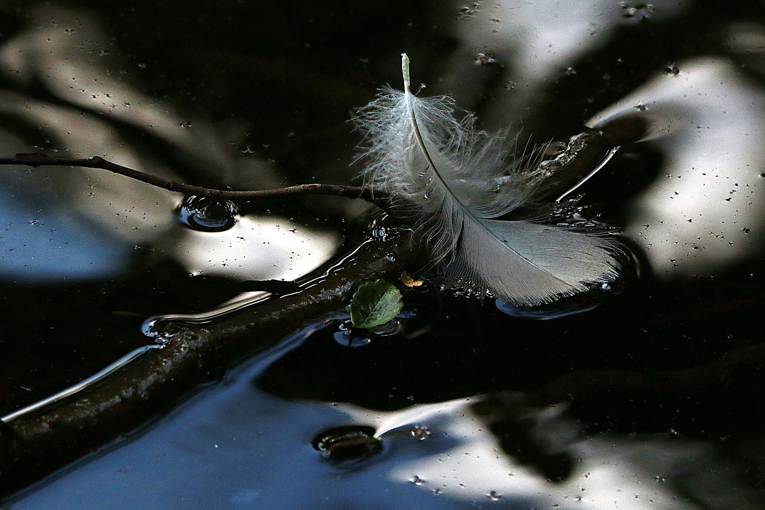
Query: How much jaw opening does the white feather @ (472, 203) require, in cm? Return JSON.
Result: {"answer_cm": 3.3}
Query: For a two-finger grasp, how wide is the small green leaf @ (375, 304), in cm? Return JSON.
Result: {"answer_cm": 1.4}
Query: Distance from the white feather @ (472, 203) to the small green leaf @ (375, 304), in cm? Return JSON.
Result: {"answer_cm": 4.3}
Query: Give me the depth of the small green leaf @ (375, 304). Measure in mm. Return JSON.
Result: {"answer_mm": 262}
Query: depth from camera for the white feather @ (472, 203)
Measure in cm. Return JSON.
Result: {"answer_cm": 28.5}
